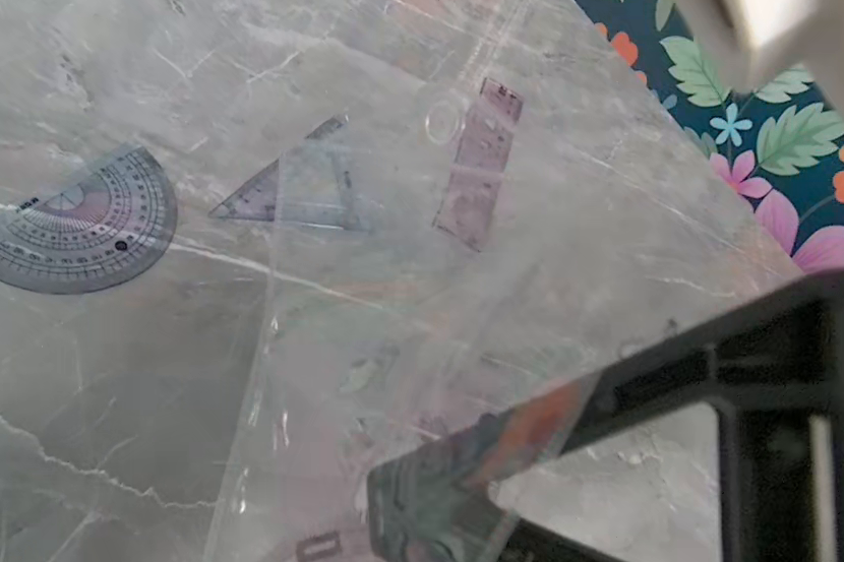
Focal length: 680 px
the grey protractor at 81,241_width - 0.047 metres
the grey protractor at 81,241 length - 0.085 metres
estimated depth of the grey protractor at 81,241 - 0.294 metres
